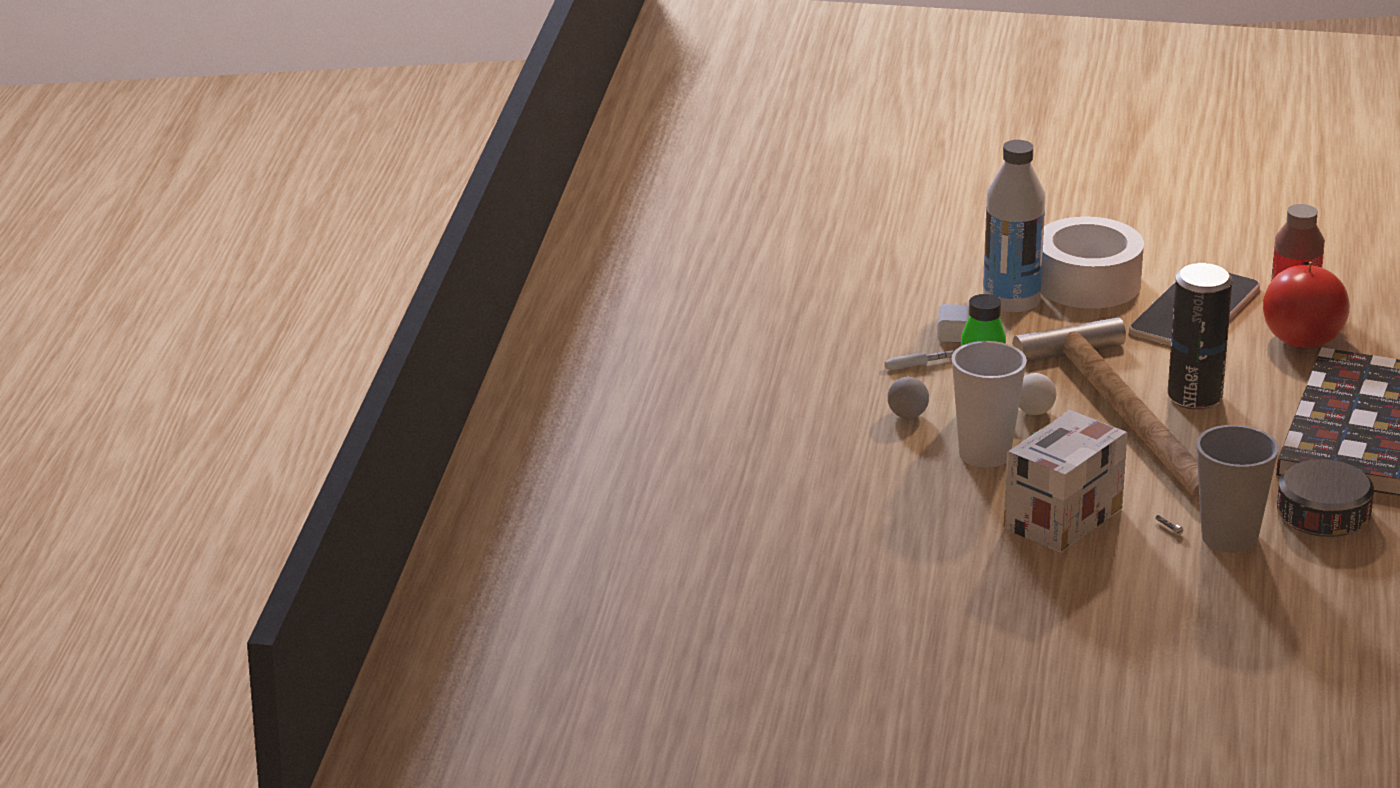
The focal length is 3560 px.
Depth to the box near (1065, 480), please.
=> 3.14 meters.
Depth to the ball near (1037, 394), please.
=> 3.37 meters.
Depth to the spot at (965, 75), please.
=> 4.05 meters.
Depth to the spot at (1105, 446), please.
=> 3.18 meters.
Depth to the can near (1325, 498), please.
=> 3.19 meters.
